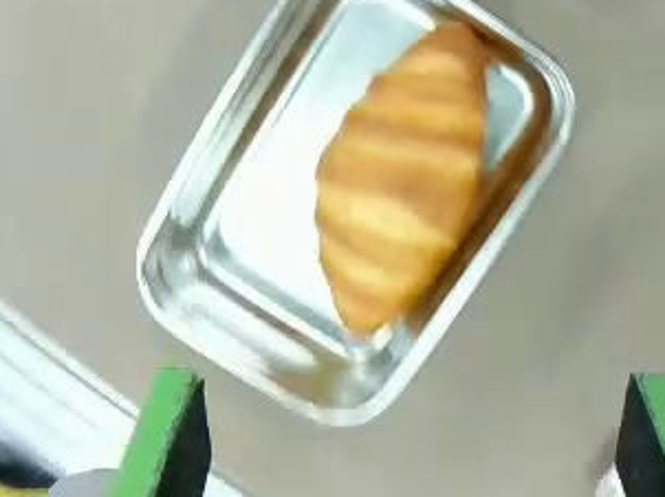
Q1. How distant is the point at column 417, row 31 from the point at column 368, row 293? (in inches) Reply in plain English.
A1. I'd say 4.7 in.

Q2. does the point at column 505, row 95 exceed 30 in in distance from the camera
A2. no

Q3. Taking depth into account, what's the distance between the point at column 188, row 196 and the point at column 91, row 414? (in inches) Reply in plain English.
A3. Straight line: 12.5 in.

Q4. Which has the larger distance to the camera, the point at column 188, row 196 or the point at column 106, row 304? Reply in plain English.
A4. The point at column 106, row 304 is the farther one.

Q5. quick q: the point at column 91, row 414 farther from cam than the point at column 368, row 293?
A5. yes

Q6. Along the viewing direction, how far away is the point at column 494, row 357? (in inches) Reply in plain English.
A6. The depth is 15.2 in.

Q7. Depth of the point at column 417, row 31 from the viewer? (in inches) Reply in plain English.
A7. It's 13.6 in away.

